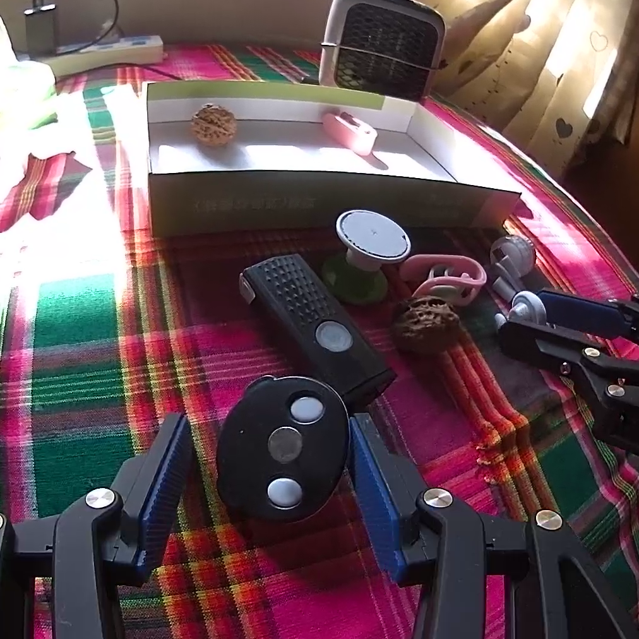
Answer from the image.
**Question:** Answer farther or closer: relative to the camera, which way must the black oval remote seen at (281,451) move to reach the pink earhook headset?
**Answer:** farther

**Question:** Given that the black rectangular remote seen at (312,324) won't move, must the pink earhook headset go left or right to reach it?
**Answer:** left

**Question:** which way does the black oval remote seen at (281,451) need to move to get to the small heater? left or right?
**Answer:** right

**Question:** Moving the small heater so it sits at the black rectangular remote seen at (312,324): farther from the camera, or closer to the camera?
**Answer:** closer

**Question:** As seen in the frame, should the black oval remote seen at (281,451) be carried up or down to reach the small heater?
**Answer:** up

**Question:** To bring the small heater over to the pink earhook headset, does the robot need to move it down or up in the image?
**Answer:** down

